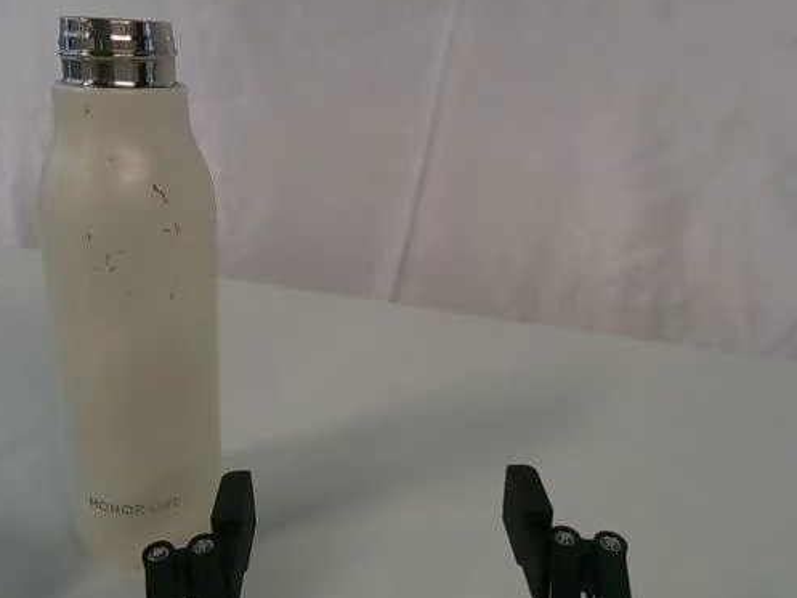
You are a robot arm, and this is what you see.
1. The thermos width? Give it in m. Use a full sentence.
A grasp on the thermos requires a jaw opening of about 0.062 meters.
2. From end to end, how long is the thermos? Give it in m. Use a full sentence.
At full length, the thermos measures close to 0.218 meters.
3. depth from camera for the thermos
Give it in m. Use a full sentence.
From the lens, the thermos is about 0.225 meters away.
